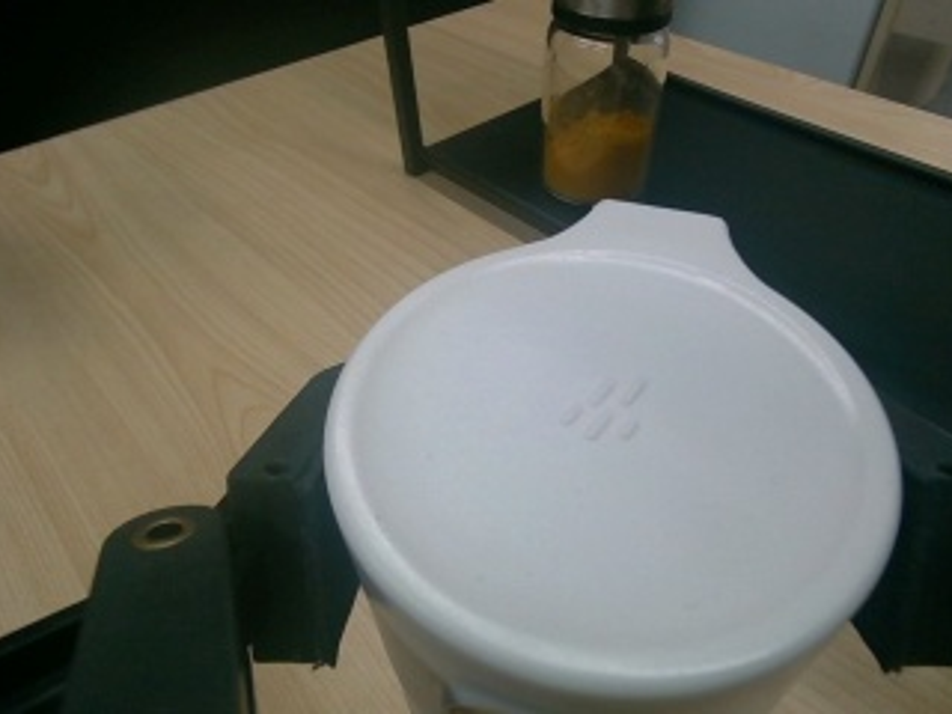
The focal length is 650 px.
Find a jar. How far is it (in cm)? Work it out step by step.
Position in the image: (608, 34)
Endpoints: (542, 93), (655, 104)
Size in the image = sqrt((655 - 542)^2 + (104 - 93)^2) = 114 px
True size: about 5.5 cm
Depth = focal length * true size / size in the image = 650 * 5.5 / 114 = 31.4 cm
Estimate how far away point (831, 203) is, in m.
0.35
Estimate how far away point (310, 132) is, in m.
0.43
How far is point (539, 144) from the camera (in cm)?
39.9
